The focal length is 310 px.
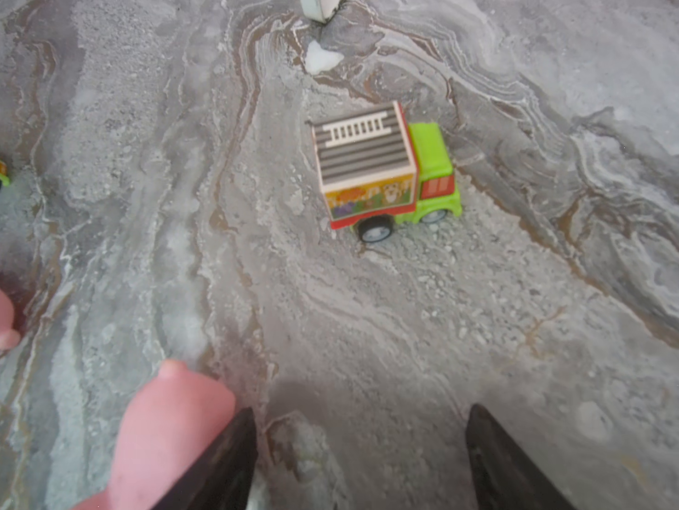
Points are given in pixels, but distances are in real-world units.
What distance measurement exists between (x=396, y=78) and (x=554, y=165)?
0.259 feet

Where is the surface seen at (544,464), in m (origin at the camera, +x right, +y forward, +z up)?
(0.062, 0.092, -0.059)

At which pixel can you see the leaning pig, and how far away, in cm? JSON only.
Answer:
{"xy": [168, 437], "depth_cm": 9.0}

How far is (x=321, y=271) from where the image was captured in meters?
0.121

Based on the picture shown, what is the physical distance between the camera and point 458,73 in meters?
0.141

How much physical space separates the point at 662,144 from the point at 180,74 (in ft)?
0.734

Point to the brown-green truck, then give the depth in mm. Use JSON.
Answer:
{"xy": [385, 169], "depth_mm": 89}

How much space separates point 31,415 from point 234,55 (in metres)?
0.169

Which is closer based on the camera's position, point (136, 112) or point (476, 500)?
point (476, 500)

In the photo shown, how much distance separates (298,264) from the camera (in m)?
0.124

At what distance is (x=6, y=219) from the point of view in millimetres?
152

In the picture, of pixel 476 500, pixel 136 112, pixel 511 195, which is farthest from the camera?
pixel 136 112

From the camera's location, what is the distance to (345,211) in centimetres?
10.1

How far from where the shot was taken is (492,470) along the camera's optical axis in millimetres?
83

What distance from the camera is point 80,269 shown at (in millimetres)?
137

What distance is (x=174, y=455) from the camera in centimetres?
8.8

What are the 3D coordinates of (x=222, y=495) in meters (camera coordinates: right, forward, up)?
(-0.029, 0.082, -0.057)

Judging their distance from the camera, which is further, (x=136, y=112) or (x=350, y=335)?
(x=136, y=112)

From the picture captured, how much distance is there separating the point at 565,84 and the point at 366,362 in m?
0.141
